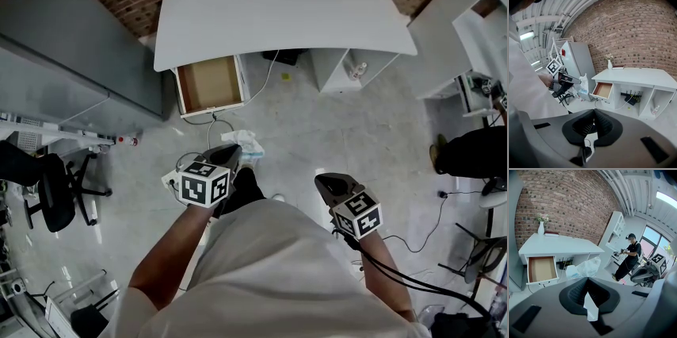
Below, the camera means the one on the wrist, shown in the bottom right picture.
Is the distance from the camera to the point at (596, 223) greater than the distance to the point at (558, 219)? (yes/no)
Yes.

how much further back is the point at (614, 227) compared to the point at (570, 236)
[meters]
0.41

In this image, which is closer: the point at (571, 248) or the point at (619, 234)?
point at (571, 248)

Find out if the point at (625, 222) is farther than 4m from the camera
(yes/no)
No.

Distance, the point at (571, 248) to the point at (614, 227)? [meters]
1.49

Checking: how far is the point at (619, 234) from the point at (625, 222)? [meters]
0.97

